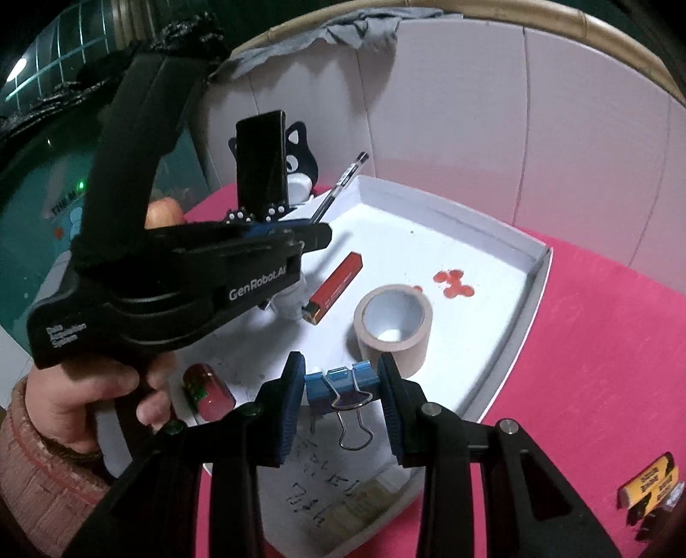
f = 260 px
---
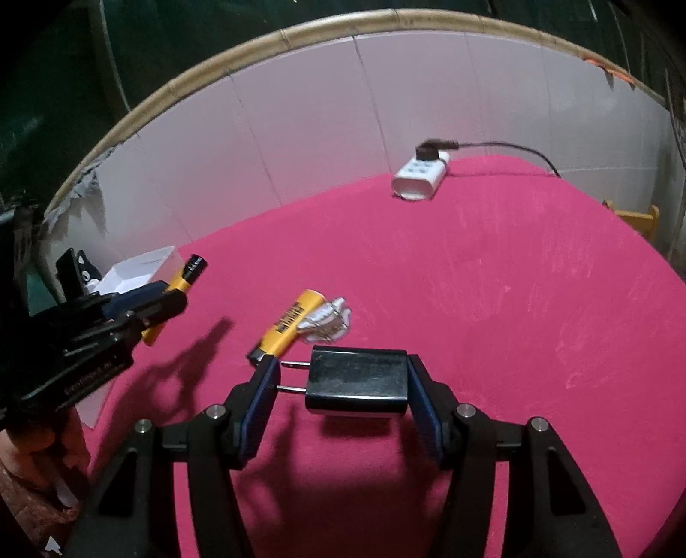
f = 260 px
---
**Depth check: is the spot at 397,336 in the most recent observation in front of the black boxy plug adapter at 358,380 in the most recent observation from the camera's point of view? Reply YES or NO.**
NO

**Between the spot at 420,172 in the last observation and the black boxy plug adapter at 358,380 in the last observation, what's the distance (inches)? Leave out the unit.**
11.5

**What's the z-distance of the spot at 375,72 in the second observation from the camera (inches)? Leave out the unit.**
11.6

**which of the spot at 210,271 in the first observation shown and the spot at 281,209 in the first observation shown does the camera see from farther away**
spot at 281,209 in the first observation shown

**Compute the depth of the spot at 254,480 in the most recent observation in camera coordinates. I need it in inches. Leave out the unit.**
5.0

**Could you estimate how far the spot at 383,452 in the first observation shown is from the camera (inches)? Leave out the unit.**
5.6

